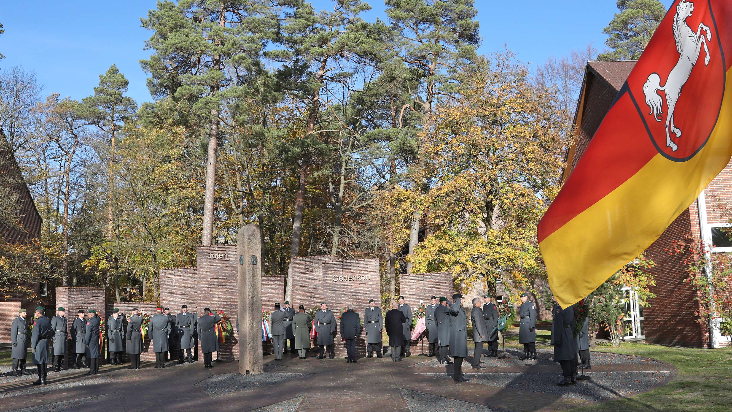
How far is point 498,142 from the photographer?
67.9ft

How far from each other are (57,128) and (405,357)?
31.9 metres

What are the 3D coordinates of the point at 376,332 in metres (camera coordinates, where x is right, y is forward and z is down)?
(0.33, 18.05, 3.97)

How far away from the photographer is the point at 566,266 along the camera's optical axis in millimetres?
3568

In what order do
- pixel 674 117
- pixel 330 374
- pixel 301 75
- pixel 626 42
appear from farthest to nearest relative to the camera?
pixel 626 42 → pixel 301 75 → pixel 330 374 → pixel 674 117

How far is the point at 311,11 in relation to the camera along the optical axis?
30.8 metres

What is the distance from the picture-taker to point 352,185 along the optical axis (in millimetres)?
36375

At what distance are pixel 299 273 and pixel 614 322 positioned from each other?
1055cm

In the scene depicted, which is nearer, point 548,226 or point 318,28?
point 548,226

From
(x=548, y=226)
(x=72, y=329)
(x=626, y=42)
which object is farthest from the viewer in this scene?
(x=626, y=42)

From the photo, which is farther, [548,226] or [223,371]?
[223,371]

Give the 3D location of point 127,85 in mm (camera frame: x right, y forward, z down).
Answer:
(-18618, 44750, -9385)

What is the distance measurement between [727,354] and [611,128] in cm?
1522

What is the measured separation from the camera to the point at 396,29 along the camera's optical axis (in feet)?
108

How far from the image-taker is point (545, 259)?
12.0ft

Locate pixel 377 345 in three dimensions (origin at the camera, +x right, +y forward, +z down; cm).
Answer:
(38, 1848, 451)

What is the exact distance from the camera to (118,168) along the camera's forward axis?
3400 cm

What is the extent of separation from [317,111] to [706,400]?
26.4 metres

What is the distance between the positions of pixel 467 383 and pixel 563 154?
1288cm

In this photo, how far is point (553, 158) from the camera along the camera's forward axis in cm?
2039

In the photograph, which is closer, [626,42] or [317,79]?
[317,79]

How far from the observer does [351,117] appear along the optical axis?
33.6 meters

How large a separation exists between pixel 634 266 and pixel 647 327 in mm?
3364
